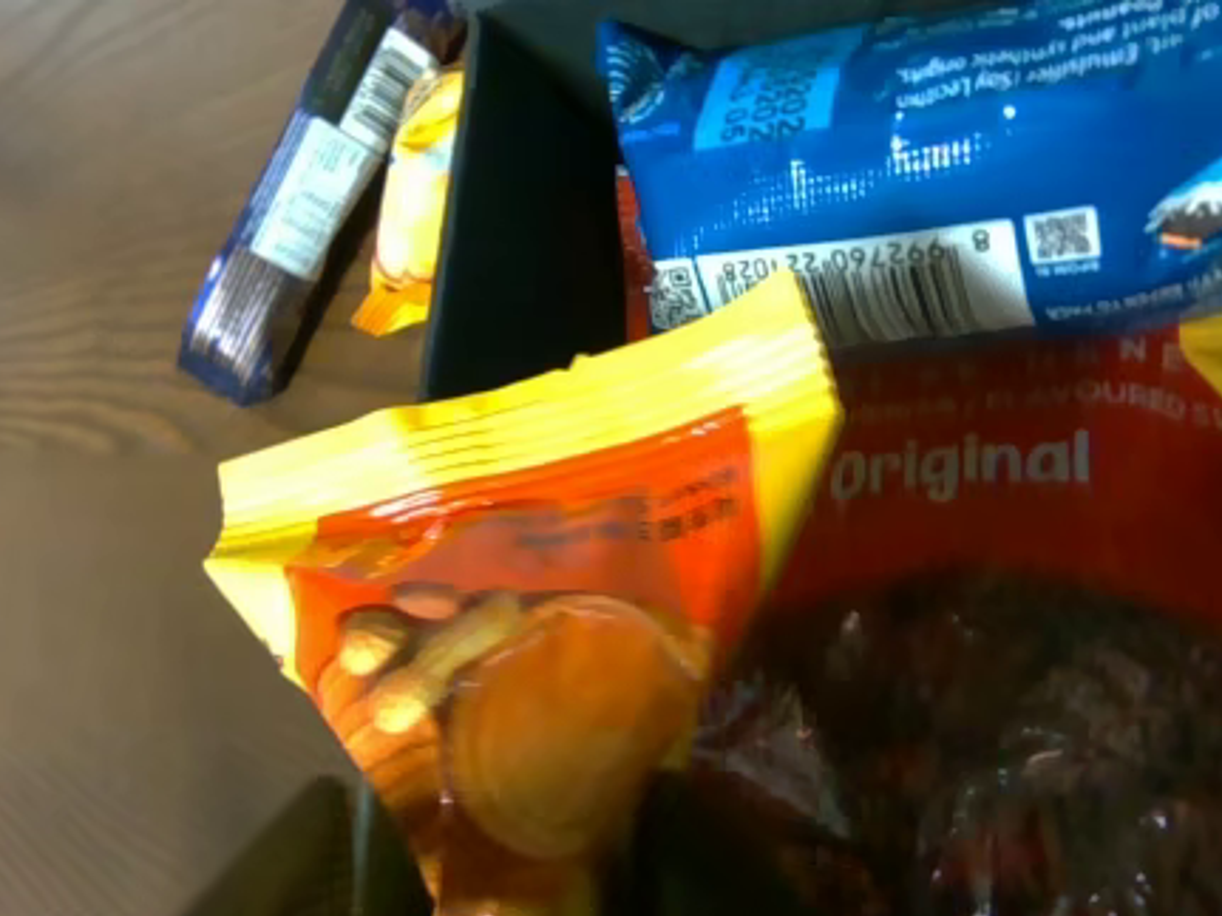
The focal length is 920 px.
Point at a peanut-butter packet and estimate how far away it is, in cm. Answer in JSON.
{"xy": [494, 562], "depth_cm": 8.5}
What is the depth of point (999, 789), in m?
0.104
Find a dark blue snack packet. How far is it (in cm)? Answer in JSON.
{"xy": [1050, 165], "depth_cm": 8.8}
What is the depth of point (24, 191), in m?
0.493
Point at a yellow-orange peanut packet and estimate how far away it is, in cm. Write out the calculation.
Position in the image: (415, 199)
Endpoints: (386, 334), (447, 71)
Size in pixels = sqrt((447 - 386)**2 + (334 - 71)**2) = 270 px
Real size ~ 6.8 cm
Depth = focal length * real size / size in pixels = 920 * 6.8 / 270 = 23.2 cm
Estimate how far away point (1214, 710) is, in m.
0.097
